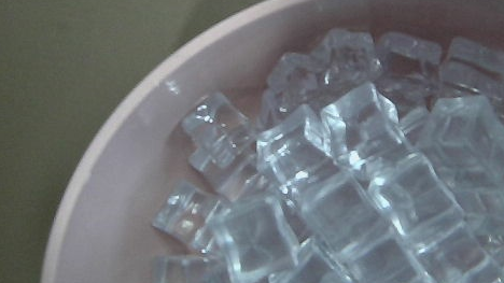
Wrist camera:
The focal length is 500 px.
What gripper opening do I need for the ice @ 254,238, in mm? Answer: I'd estimate 24 mm.
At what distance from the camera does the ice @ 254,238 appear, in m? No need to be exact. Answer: Estimated at 0.17 m.
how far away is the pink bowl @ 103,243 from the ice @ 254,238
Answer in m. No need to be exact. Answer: approx 0.05 m
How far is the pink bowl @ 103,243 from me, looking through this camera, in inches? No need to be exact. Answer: Maybe 6 in.
